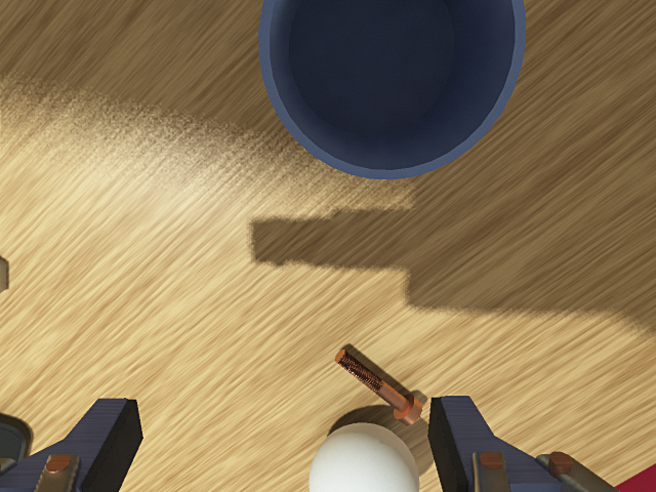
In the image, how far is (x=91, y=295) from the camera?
0.818ft

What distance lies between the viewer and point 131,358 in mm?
263

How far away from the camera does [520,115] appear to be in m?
0.217

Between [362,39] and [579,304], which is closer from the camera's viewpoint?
[362,39]

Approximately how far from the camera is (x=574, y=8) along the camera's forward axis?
20.2cm

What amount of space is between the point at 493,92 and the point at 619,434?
232 millimetres

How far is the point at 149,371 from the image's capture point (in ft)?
0.871

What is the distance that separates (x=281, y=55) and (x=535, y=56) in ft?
0.363

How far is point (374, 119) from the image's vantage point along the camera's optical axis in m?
0.214

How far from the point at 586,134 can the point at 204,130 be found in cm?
17.0

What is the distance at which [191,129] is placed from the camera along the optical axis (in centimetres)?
22.0

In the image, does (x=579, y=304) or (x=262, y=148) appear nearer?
(x=262, y=148)

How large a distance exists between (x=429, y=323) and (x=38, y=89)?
0.212 meters

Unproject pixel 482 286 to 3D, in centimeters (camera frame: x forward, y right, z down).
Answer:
(24.7, 7.7, 2.0)

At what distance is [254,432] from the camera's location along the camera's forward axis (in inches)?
11.02

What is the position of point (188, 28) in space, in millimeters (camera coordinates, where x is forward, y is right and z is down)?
(205, -58, -90)

